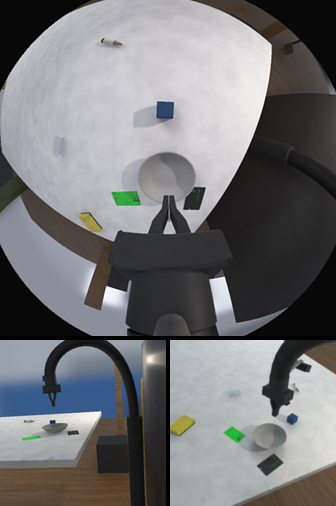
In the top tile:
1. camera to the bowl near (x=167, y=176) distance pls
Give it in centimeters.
29.1cm
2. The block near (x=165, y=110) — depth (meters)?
0.205m
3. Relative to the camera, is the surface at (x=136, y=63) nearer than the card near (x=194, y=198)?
Yes
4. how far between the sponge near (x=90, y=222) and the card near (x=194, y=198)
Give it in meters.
0.402m
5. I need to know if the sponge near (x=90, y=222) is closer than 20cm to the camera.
No
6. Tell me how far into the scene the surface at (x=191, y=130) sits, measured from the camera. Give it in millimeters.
252mm
